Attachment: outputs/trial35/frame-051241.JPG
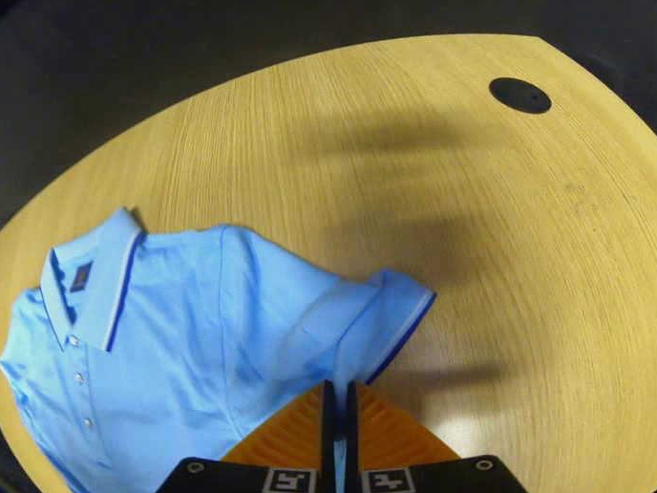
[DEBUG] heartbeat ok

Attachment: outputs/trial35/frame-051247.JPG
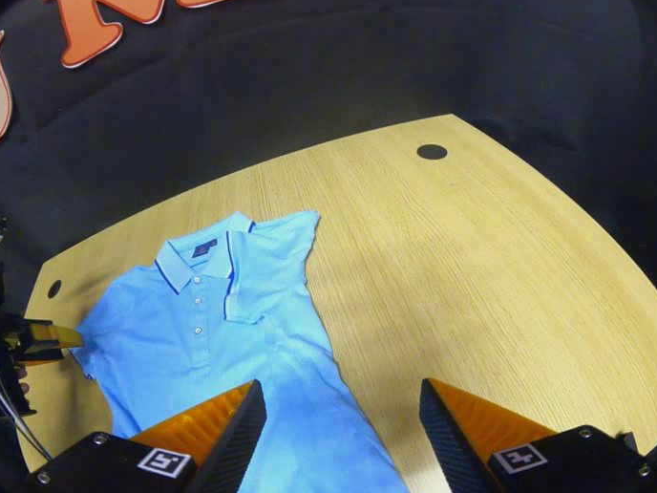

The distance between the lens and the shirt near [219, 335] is 311 millimeters.
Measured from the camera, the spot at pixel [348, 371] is 264 millimeters away.
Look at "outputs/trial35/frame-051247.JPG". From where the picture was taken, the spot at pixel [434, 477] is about 172 millimeters away.
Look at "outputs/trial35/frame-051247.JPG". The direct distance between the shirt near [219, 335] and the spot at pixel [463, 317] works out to 261 millimeters.
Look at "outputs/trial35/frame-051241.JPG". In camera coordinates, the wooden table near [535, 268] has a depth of 134 millimeters.
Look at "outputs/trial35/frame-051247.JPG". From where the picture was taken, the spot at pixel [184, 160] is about 498 millimeters away.
